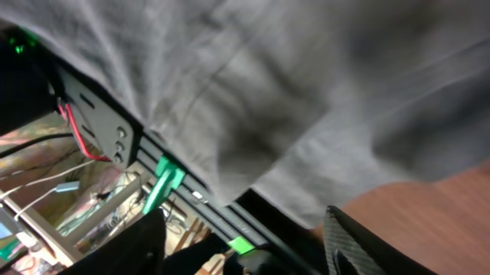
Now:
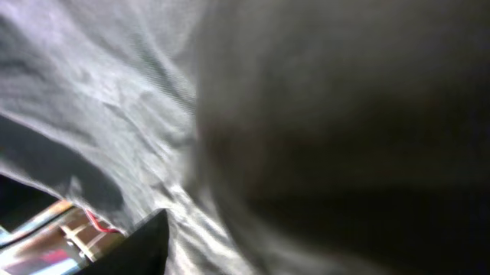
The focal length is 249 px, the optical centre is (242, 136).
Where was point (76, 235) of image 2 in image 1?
[10, 197]
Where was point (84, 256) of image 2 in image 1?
[19, 220]
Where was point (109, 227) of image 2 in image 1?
[102, 149]
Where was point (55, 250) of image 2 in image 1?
out of view
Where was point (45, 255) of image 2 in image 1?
out of view
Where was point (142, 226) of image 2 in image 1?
on the gripper
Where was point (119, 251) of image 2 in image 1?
on the gripper
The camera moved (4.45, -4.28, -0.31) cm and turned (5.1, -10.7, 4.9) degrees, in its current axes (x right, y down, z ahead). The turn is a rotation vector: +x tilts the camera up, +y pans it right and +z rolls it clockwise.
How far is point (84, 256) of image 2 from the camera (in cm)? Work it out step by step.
In image 1: (19, 220)
Lens distortion: small
With the camera's turn undone = (19, 220) rotated by (-5.1, 10.7, -4.9) degrees = (93, 248)
Shift in x = 93 − 84 = 9 px, too small to triangulate
Estimated depth ≈ 115.5 cm
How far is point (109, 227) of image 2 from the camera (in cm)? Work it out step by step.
In image 1: (102, 149)
Lens distortion: small
With the camera's turn undone = (102, 149) rotated by (-5.1, 10.7, -4.9) degrees = (159, 179)
Shift in x = 159 − 109 = 50 px
Pixels from centre = 159 − 242 = -83 px
Depth = (focal length × move right − pixels from centre × move ahead) / shift = (249 × 4.45 − (-83) × (-0.31)) / 50 = (1108.05 − 25.73) / 50 = 1082.32 / 50 = 21.6 cm
